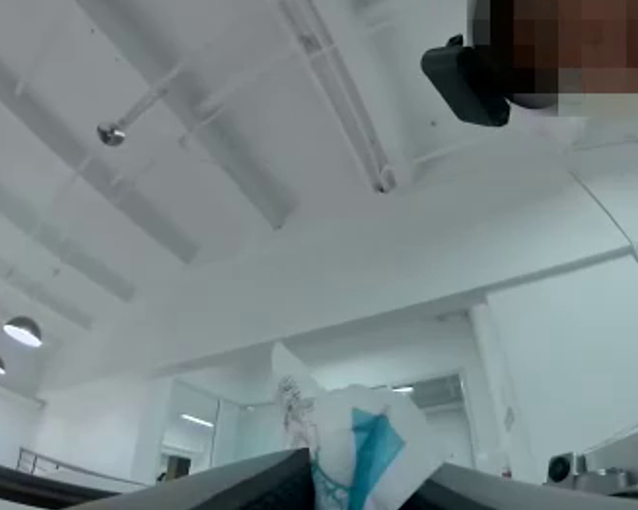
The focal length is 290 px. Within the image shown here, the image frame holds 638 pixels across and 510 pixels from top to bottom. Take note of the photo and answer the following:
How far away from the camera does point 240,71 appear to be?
2500 millimetres

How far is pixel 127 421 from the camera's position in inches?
120.16

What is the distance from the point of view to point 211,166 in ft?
10.02

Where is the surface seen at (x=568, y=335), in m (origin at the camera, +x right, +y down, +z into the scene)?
(1.570, 0.447, 1.442)

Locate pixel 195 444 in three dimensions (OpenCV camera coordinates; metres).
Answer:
(-2.108, 3.058, 4.037)

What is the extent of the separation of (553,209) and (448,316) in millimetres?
2459

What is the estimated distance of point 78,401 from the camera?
3.92m

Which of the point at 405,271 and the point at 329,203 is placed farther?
the point at 329,203

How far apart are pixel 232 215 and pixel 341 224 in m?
1.47

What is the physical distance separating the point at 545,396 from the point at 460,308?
0.87 m

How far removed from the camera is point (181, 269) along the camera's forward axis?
13.875 ft

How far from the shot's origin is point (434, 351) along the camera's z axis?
3.82 meters

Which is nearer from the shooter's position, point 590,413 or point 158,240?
point 590,413

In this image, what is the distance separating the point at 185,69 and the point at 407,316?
9.554 feet

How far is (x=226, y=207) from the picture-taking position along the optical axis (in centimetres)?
360.9

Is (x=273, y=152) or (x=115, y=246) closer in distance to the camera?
(x=273, y=152)

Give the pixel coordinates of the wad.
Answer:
(362,440)

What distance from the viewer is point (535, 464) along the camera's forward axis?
1123mm
